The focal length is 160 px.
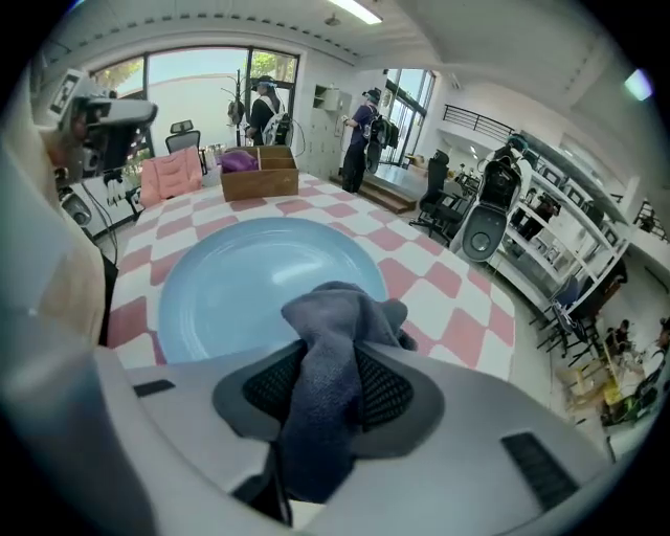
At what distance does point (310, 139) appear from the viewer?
2435 mm

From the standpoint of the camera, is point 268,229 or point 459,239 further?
point 459,239

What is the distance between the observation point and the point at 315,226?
0.242 metres

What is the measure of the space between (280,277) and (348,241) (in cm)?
10.7

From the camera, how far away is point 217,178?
2211mm

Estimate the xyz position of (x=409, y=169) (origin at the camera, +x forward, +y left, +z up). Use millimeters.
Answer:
(5421, -3101, 3836)

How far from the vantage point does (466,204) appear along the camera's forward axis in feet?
6.244

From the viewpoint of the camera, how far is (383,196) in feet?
8.936

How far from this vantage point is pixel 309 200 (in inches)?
15.34

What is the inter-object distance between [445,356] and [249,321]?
0.737ft

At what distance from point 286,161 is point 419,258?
40.6 cm

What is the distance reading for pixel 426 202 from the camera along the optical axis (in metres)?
1.867

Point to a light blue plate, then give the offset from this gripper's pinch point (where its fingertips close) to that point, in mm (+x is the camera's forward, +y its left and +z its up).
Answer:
(237,283), offset (67, 109, 30)

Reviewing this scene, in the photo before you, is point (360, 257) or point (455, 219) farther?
point (455, 219)

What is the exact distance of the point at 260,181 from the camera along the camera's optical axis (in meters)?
0.341

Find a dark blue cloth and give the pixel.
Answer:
(338, 314)

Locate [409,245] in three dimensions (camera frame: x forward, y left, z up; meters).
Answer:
(0.305, -0.159, 0.039)

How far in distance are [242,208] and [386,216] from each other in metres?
0.351

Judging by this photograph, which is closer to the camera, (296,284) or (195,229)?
(296,284)
